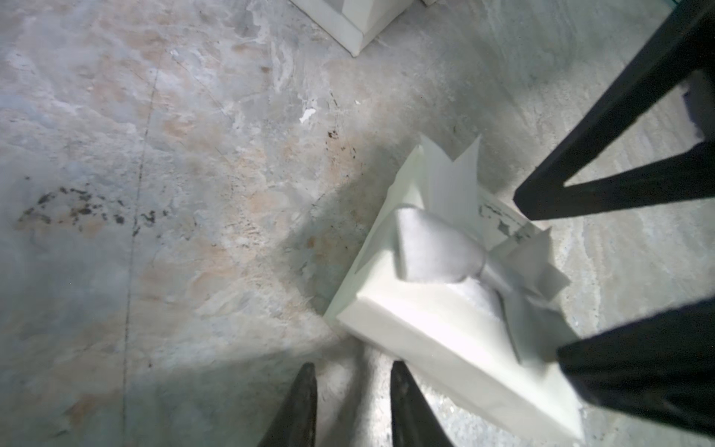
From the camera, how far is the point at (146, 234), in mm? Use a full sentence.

Relative to the camera, the point at (146, 234) sits at a depth of 101 mm.

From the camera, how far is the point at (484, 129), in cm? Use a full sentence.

The point at (484, 129) lies at roughly 17.0 cm from the camera.

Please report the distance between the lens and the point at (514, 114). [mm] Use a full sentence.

In camera coordinates, the point at (514, 114) has a depth of 183 mm.

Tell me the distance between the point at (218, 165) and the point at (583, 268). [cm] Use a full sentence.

Measured point to point, the point at (218, 165) and the point at (583, 268) are 21.8 cm apart.

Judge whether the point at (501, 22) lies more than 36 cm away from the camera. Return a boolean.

False

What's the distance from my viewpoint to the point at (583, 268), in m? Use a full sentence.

The camera sees the point at (583, 268) at a depth of 0.158 m.

